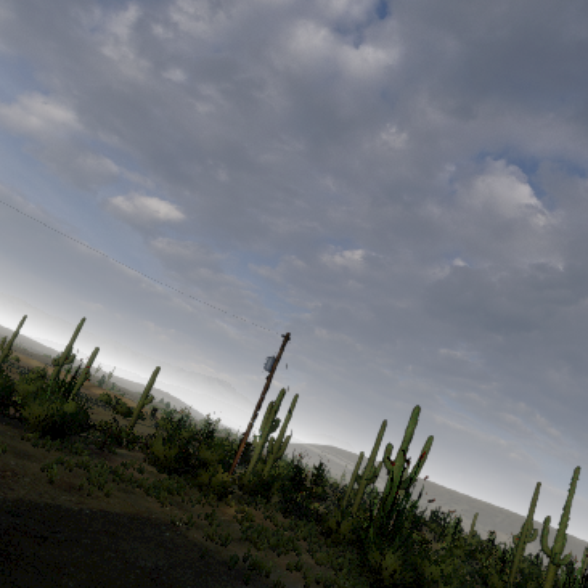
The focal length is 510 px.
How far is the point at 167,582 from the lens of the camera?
9.57 meters

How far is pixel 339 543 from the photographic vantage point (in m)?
23.0

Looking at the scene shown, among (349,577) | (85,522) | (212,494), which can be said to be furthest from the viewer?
(212,494)

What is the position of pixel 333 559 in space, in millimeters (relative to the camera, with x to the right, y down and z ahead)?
(1533, 10265, 19228)

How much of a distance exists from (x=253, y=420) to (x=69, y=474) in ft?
29.1

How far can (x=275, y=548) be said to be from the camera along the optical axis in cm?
1696

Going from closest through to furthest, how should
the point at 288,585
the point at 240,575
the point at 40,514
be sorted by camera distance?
the point at 40,514 < the point at 240,575 < the point at 288,585

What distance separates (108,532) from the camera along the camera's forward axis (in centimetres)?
1139

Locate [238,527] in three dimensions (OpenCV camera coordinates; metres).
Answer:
(-2.02, 8.71, 18.69)

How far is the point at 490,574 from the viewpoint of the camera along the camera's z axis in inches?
1275

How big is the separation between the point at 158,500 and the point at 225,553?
4.36m

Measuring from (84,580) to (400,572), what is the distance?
13204 mm

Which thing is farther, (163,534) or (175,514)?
(175,514)

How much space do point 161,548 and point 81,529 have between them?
81.9 inches

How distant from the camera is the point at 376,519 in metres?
24.4

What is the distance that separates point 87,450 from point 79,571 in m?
12.3

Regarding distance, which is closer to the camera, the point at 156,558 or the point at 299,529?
the point at 156,558

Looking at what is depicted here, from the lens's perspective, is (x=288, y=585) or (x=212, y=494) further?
(x=212, y=494)

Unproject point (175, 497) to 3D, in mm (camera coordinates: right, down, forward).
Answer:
(-4448, 7782, 19279)

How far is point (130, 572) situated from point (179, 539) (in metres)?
4.58

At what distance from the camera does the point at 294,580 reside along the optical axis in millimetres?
14313

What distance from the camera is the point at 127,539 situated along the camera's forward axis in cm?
1150

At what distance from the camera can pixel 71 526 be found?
35.2ft
